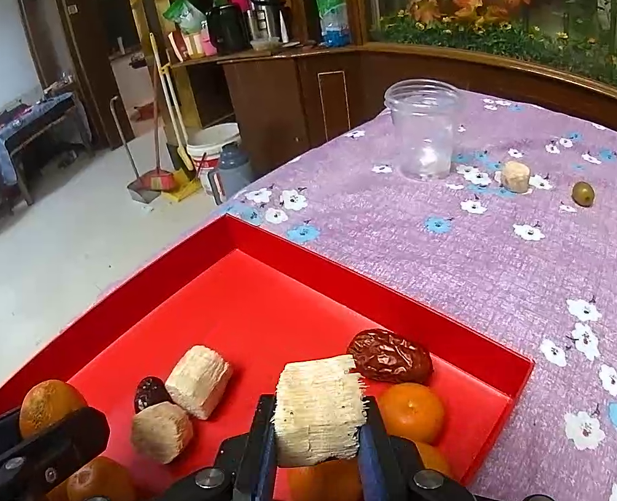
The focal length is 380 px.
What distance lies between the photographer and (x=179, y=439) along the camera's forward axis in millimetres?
159

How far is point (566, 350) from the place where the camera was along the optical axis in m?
0.185

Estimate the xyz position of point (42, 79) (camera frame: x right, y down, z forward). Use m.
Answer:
(-3.290, -2.310, 3.520)

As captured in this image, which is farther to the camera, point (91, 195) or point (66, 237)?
point (91, 195)

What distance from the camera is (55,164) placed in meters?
3.318

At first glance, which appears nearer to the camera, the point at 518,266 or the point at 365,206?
the point at 518,266

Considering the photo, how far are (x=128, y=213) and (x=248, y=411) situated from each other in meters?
2.192

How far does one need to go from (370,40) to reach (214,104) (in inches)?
42.26

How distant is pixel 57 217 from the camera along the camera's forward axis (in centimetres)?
235.6

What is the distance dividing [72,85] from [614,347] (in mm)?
4162

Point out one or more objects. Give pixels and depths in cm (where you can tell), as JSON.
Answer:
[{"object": "purple flowered tablecloth", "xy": [534, 278], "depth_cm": 23.4}, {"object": "clear plastic cup", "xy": [423, 129]}, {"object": "green olive", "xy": [584, 193], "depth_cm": 29.3}, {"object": "red tray", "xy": [257, 235], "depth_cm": 26.5}]

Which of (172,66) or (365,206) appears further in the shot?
(172,66)

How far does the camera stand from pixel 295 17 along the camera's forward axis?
1.366 meters

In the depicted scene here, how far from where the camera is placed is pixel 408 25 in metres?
1.167

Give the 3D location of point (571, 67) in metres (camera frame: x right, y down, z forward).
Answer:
(0.818, -0.626, 0.882)

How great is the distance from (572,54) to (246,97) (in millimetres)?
1299

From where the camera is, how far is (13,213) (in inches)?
107.71

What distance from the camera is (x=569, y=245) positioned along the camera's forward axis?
0.257 meters
